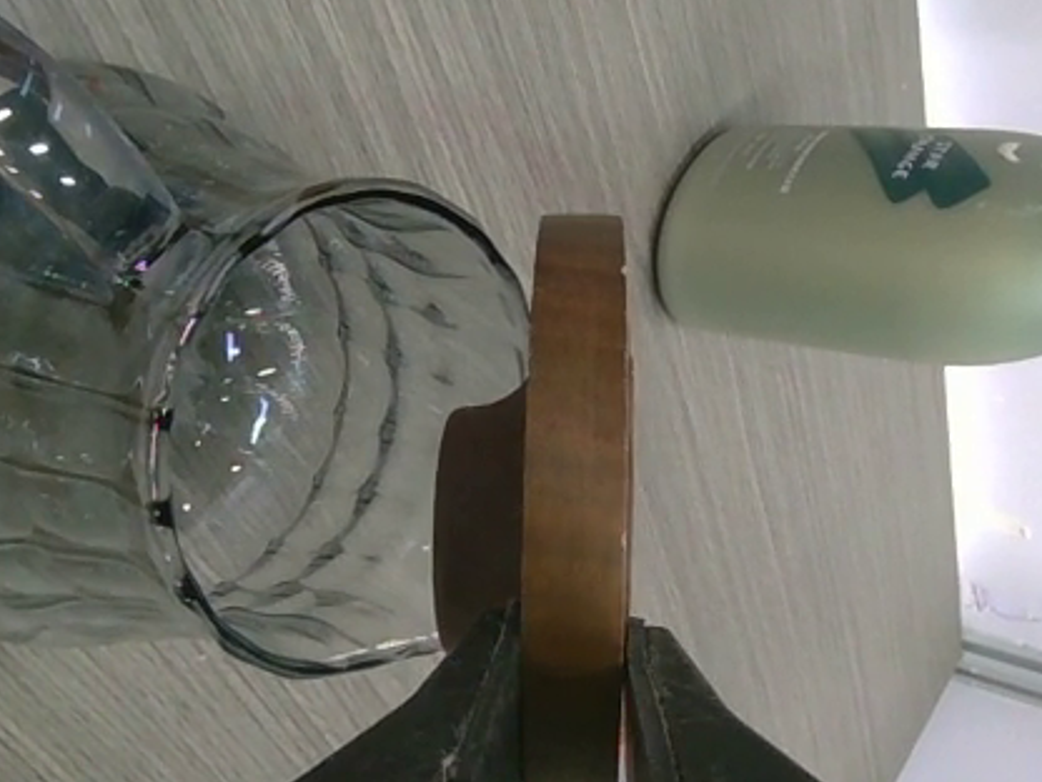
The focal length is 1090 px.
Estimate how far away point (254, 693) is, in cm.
27.9
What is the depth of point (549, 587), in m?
0.127
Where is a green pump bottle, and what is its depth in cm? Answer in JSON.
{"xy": [890, 236], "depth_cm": 32.2}
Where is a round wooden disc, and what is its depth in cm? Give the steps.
Pixel: (577, 487)
Opposite edges: (522, 538), (629, 538)
Size in pixels = 629 - 522 = 107 px
Actual size ≈ 1.3 cm
Distance = focal length * actual size / size in pixels = 1090 * 1.3 / 107 = 13.2 cm
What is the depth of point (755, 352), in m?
0.449
